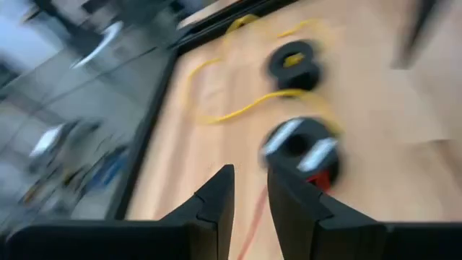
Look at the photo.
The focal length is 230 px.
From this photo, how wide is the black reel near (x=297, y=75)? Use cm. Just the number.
6.1

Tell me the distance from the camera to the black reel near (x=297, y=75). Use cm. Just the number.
26.6

